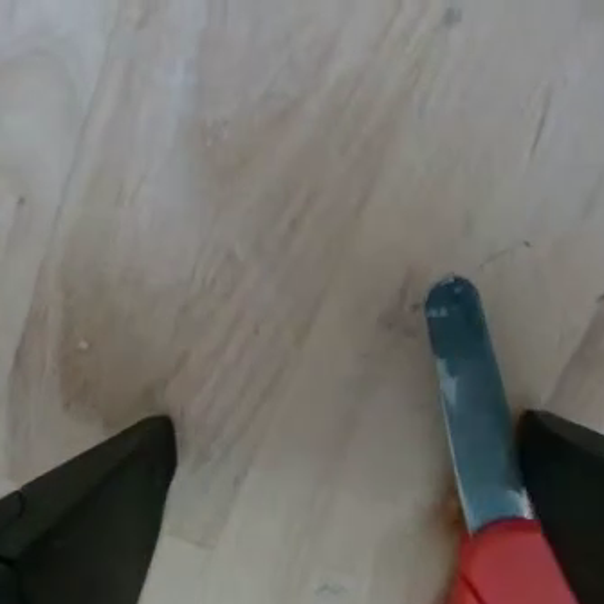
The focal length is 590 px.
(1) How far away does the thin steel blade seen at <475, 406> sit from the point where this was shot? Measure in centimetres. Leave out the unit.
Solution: 9.4
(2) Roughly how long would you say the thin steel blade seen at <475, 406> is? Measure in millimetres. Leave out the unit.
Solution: 41
